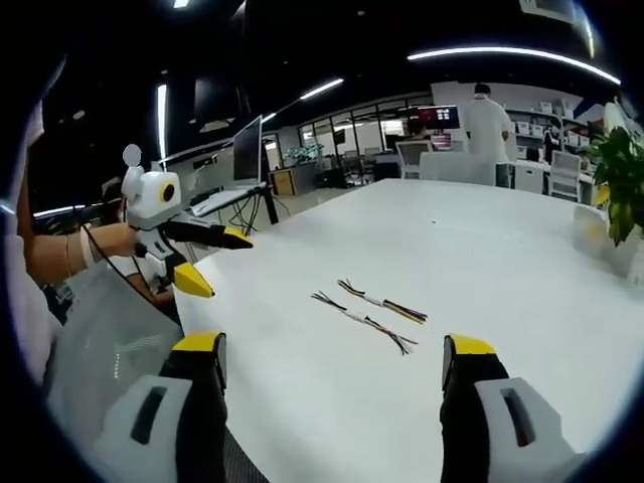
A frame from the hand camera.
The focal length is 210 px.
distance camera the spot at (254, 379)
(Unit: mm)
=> Roughly 201 mm
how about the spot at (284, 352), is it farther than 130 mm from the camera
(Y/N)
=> Y
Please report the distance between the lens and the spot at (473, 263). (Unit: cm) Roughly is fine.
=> Roughly 32 cm
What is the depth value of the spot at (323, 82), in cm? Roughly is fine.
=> Roughly 394 cm
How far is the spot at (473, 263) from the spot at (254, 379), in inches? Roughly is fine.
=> Roughly 15 in
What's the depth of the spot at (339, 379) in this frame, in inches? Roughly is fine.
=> Roughly 8 in
